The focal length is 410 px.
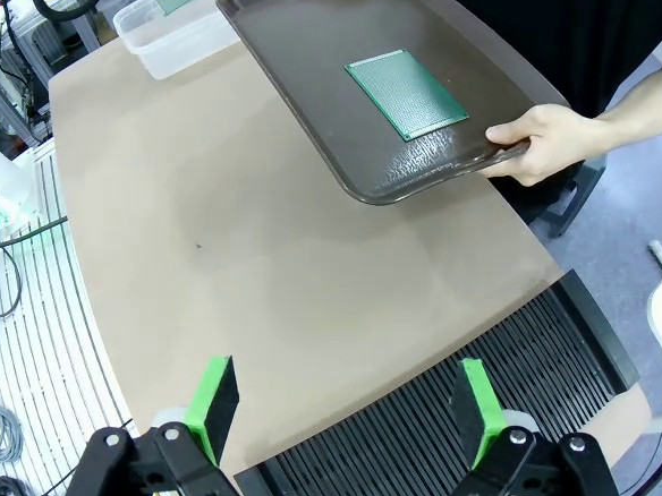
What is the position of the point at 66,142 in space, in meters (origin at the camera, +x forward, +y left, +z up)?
(0.645, 0.503, 0.203)

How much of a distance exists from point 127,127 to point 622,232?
1797 millimetres

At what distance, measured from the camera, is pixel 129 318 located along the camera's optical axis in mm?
508

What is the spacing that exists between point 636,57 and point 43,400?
109.6 centimetres

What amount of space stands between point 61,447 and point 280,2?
2.648 ft

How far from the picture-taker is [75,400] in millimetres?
584

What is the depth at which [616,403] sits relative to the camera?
429 mm

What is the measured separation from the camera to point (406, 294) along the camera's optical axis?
511 millimetres

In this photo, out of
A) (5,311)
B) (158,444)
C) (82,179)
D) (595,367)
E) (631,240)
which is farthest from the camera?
(631,240)

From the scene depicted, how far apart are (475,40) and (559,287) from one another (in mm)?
343

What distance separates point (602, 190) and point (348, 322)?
1594 mm

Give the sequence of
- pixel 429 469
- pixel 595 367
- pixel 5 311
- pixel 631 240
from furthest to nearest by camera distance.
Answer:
pixel 631 240 → pixel 5 311 → pixel 595 367 → pixel 429 469

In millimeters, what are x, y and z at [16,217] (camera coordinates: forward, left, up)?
(721, 704, 70)

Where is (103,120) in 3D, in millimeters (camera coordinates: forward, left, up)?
(660, 427, 240)

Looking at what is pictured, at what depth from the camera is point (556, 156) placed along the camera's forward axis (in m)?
0.365

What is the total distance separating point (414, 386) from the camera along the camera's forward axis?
44.3 centimetres

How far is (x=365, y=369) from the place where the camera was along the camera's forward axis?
47.5cm

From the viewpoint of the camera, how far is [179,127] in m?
0.640

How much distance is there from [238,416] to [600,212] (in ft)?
5.440

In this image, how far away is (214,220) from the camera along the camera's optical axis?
564 mm

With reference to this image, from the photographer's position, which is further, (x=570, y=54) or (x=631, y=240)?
(x=631, y=240)

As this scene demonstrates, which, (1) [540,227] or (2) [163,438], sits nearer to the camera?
(2) [163,438]

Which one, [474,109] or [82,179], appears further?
[82,179]
